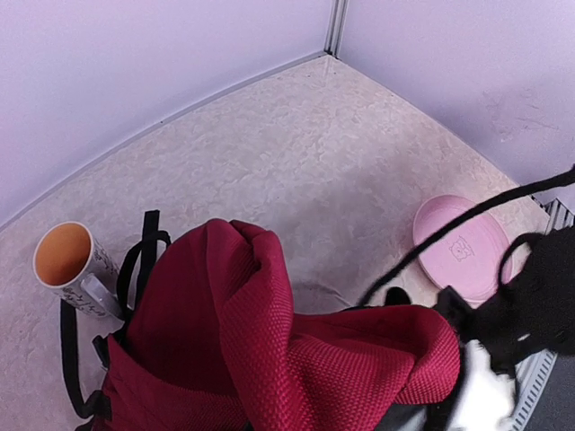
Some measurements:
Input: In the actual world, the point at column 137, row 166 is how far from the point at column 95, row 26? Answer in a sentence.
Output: Taking depth into account, the point at column 137, row 166 and the point at column 95, row 26 are 26.2 centimeters apart.
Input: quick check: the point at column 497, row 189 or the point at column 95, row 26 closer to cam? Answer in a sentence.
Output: Looking at the point at column 497, row 189 and the point at column 95, row 26, the camera sits closer to the point at column 95, row 26.
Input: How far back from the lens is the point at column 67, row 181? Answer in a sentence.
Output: Seen from the camera, the point at column 67, row 181 lies at a depth of 51.1 centimeters.
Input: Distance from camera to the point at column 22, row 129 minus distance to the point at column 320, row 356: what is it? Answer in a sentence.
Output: The point at column 22, row 129 sits deeper in the scene than the point at column 320, row 356, by 27.2 centimeters.
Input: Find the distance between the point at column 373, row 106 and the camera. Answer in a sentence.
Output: The range from the camera to the point at column 373, row 106 is 67.9 centimeters.
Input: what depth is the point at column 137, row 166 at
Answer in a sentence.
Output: From the lens, the point at column 137, row 166 is about 52.8 centimeters away.
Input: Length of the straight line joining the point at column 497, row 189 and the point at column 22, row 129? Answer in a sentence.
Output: The distance from the point at column 497, row 189 to the point at column 22, row 129 is 91.0 centimeters.
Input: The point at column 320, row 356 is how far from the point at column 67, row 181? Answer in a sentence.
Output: Between the point at column 67, row 181 and the point at column 320, row 356, the distance is 60.4 centimeters.
